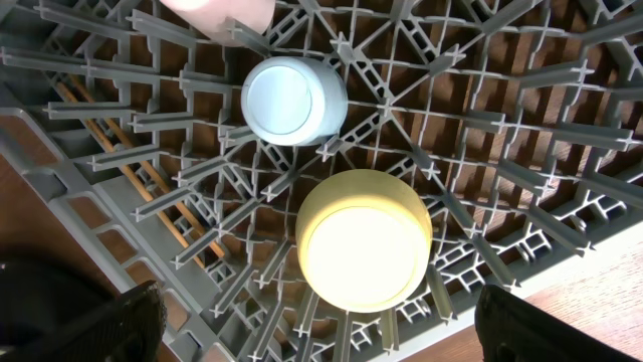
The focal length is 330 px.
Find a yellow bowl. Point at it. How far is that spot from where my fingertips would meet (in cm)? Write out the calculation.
Where the fingertips would meet: at (317, 299), depth ~ 9.5 cm
Yellow bowl: at (365, 231), depth ~ 23.9 cm
Ahead = object depth - fingertip depth = 23.9 - 9.5 = 14.4 cm
Right of the fingertips ~ 3.4 cm
Down from the fingertips ~ 0.3 cm
Total distance = sqrt(ahead**2 + right**2 + down**2) = sqrt(14.4**2 + 3.4**2 + 0.3**2) = 14.8 cm
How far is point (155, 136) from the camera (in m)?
0.334
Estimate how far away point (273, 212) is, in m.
0.343
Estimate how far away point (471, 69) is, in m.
0.275
